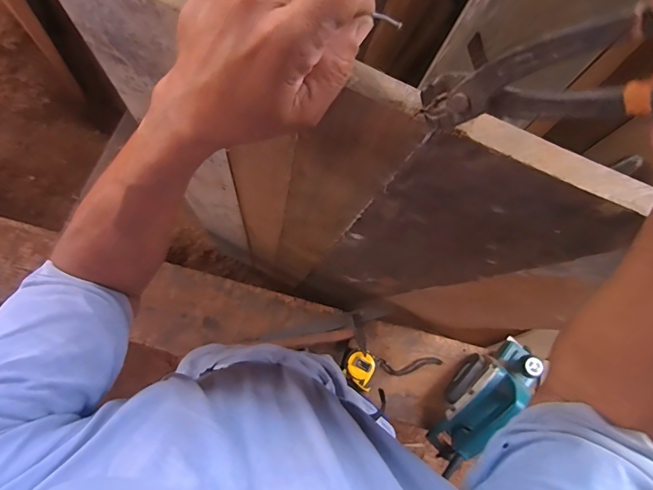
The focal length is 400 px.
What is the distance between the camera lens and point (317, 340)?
809 millimetres

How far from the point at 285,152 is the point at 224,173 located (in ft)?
0.592

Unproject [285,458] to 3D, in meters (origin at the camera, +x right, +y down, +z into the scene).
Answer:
(-0.029, 0.151, 0.278)

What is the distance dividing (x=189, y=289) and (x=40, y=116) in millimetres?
800

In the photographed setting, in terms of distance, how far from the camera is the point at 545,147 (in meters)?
0.250

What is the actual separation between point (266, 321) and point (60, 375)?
0.581 metres

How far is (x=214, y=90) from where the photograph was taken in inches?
8.58

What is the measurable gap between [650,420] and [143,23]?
41.6 centimetres

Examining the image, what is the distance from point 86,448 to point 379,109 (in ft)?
0.890

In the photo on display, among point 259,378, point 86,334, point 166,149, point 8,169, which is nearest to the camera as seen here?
point 166,149

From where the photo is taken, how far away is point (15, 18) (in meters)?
1.067

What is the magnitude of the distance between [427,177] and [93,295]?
0.290m

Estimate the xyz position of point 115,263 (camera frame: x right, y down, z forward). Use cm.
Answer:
(-18.1, 1.5, 33.0)

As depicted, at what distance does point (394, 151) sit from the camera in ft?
0.957

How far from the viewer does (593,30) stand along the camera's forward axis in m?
0.153

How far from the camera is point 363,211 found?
0.424m

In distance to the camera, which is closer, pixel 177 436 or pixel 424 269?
pixel 177 436

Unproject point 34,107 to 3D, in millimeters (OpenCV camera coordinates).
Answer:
(-876, -411, 1142)

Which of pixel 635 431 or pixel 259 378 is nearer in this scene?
pixel 635 431

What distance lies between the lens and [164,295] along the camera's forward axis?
83.3cm

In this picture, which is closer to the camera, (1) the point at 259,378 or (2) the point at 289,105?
(2) the point at 289,105

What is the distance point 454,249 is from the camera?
1.420 feet

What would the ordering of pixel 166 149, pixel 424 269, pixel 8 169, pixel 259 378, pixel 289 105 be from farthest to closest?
pixel 8 169 > pixel 424 269 > pixel 259 378 > pixel 166 149 > pixel 289 105
